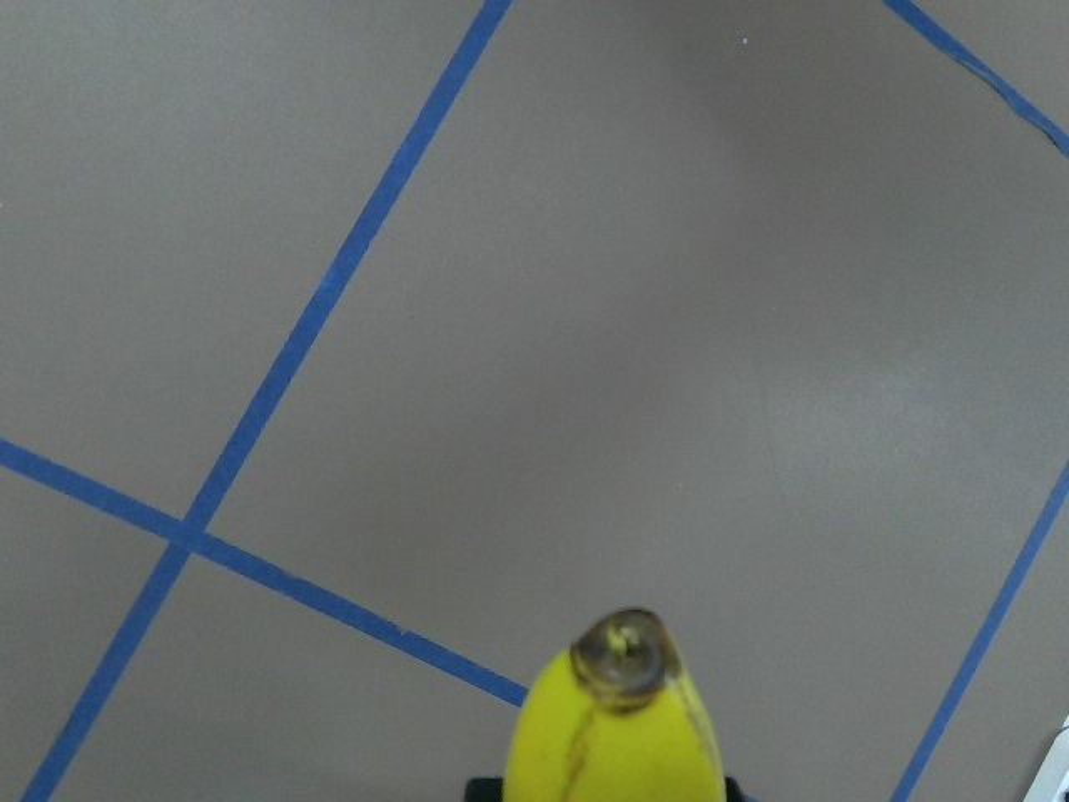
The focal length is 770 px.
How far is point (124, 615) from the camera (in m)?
0.329
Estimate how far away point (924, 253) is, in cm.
40.4
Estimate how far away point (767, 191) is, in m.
0.382
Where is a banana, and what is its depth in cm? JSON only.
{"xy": [613, 727], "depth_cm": 11.7}
